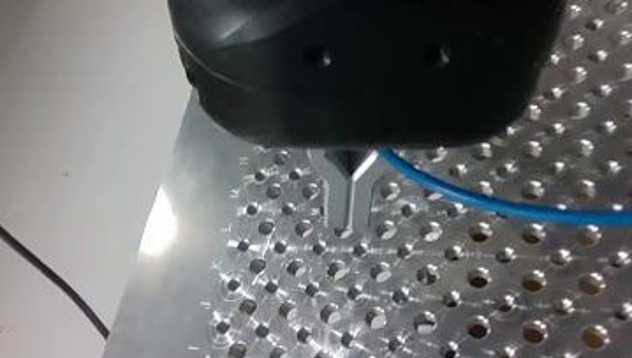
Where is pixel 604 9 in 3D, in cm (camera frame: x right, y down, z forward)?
(14.0, -8.2, 26.4)

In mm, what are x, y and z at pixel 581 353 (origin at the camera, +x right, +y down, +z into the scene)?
(95, 62, 194)

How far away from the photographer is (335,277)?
0.785ft

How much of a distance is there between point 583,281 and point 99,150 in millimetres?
1366

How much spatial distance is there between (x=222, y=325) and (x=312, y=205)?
7.0 centimetres

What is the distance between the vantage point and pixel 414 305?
22.1 cm

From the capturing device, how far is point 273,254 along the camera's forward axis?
0.256m

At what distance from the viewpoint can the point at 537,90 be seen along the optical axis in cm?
25.3

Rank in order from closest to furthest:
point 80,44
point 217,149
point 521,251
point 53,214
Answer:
point 521,251, point 217,149, point 53,214, point 80,44

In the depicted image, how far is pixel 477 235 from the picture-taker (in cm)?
23.2

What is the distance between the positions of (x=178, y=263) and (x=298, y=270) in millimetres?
65

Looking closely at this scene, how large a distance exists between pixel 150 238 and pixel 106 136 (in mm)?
1233

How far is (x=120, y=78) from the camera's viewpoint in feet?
5.004

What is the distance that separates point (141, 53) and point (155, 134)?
32.8cm

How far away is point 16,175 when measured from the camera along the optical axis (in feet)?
4.691

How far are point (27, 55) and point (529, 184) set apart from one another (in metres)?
1.856

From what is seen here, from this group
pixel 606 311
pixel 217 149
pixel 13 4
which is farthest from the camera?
pixel 13 4

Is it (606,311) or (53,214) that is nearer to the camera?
(606,311)

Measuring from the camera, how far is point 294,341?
23.0 centimetres

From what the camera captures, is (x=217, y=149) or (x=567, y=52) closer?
(x=567, y=52)

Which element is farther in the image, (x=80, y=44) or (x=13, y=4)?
(x=13, y=4)

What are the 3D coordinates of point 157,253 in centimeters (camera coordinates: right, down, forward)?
(-8.2, 3.8, 27.7)

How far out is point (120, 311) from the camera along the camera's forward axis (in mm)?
267
